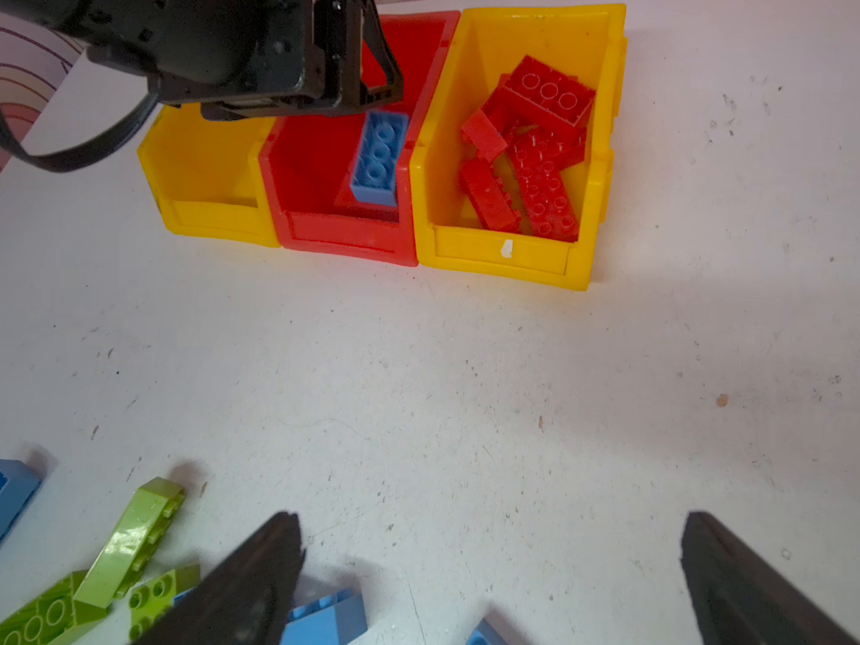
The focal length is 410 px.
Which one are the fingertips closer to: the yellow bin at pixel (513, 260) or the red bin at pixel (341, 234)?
the yellow bin
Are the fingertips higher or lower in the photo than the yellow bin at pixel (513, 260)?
lower
